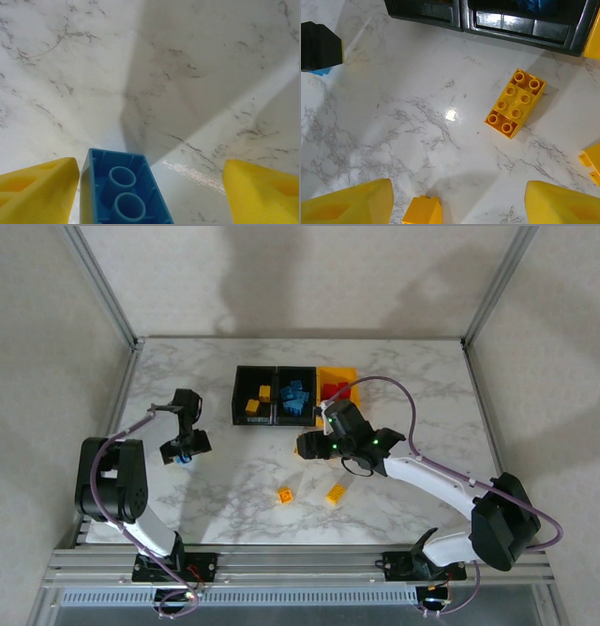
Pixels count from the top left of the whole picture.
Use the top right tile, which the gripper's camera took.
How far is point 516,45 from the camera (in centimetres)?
23.3

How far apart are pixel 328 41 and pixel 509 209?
0.307 m

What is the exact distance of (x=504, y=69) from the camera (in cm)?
23.5

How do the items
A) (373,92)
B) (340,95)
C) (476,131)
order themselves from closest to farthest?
(476,131) < (373,92) < (340,95)

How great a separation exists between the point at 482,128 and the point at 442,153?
0.057m

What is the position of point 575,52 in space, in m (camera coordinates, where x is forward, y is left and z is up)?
(0.177, -0.106, 0.051)

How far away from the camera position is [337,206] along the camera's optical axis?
73mm

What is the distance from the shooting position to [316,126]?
1.199 ft

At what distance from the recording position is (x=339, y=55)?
31.2cm

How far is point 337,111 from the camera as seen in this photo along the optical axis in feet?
1.142

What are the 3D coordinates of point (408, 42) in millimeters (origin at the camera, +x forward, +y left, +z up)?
(306, 59, 100)

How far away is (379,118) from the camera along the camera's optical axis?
0.305 metres

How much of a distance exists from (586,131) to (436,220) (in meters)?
0.172

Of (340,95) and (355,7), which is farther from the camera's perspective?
(355,7)

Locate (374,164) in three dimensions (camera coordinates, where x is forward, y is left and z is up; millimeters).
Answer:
(294, 102, -71)

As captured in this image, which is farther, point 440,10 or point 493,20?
point 440,10

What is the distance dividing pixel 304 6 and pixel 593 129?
0.569 metres

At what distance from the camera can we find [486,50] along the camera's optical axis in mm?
249

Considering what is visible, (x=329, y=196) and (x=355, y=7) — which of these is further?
(x=355, y=7)

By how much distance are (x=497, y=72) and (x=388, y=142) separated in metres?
0.168

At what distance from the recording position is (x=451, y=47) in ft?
0.890

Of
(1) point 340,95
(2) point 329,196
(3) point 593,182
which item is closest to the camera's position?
(2) point 329,196

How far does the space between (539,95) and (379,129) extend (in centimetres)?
21.2
